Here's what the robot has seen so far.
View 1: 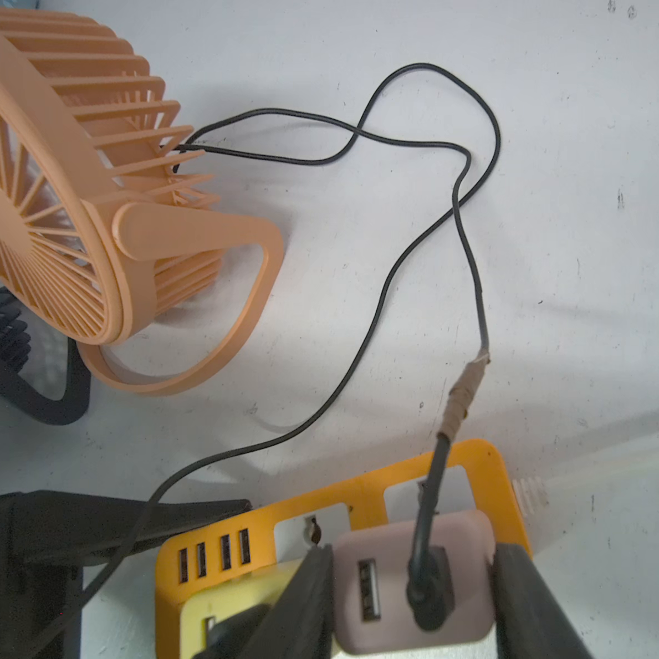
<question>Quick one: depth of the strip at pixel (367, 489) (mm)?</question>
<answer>156</answer>
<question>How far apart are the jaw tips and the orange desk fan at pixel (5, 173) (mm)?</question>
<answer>190</answer>
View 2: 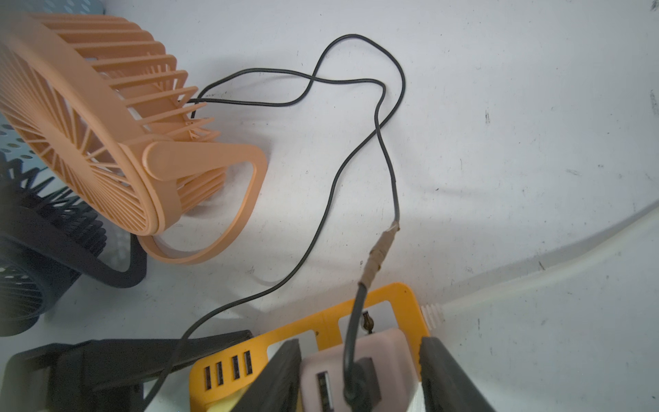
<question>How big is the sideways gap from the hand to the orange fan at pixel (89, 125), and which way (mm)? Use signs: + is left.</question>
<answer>132</answer>
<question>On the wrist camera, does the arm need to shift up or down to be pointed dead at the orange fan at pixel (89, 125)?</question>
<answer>up</answer>
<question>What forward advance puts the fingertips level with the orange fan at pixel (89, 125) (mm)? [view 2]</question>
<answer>58</answer>
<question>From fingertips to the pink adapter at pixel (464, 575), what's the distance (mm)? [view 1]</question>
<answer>19</answer>
